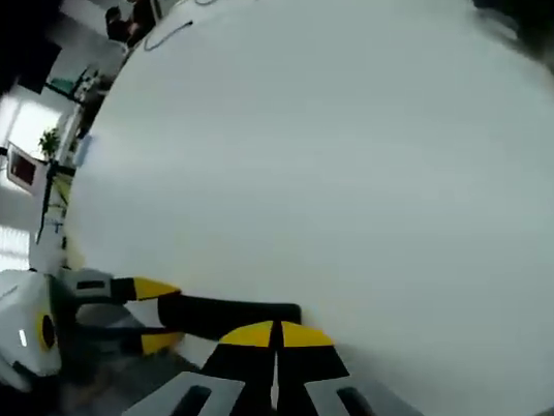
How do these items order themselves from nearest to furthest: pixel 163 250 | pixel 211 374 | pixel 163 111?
pixel 211 374 → pixel 163 250 → pixel 163 111

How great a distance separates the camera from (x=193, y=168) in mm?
215

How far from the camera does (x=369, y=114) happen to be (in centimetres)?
15.1

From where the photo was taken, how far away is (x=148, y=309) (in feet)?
0.677

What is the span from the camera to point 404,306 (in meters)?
0.113

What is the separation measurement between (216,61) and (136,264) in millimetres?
298

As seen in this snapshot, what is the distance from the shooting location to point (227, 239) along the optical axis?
6.99 inches

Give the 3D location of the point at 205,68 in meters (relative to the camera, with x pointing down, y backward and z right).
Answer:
(-0.206, -0.262, -0.105)

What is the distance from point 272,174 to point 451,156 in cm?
14.2

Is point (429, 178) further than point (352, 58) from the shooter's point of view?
No

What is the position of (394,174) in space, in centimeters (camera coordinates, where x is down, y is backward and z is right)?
(-2.4, -13.5, 8.1)

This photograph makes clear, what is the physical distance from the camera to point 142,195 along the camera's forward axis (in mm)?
251

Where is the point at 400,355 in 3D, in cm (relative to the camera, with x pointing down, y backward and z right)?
(9.8, -10.5, 8.4)

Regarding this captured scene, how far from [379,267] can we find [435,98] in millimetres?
145

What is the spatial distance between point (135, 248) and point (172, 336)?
12.8 centimetres

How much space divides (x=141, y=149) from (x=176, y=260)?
0.652 feet

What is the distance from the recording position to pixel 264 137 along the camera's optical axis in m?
0.186

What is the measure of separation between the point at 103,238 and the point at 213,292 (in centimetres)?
27.4

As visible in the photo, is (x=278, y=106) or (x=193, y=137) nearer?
(x=278, y=106)

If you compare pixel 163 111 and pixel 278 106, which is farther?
pixel 163 111

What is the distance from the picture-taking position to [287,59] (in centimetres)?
19.9

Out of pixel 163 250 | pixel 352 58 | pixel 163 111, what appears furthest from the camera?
pixel 163 111

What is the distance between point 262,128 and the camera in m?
0.189
